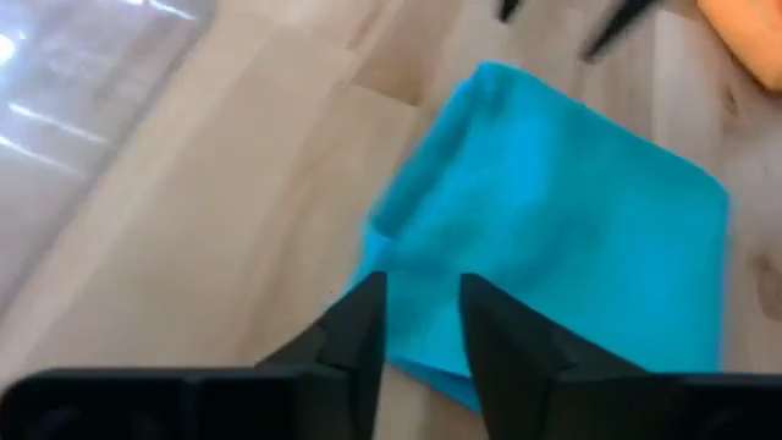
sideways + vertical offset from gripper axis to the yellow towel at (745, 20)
In the gripper's frame, pointing the fingers straight at the yellow towel at (745, 20) calls for a shift of 22.3 cm to the right and 9.4 cm up.

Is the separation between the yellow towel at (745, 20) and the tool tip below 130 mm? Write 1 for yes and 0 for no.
0

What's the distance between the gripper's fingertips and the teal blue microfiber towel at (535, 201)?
The gap between the jaw tips and the teal blue microfiber towel at (535, 201) is about 9.0 cm.

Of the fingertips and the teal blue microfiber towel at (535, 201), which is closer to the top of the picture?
The teal blue microfiber towel at (535, 201) is nearer the top of the picture than the fingertips.

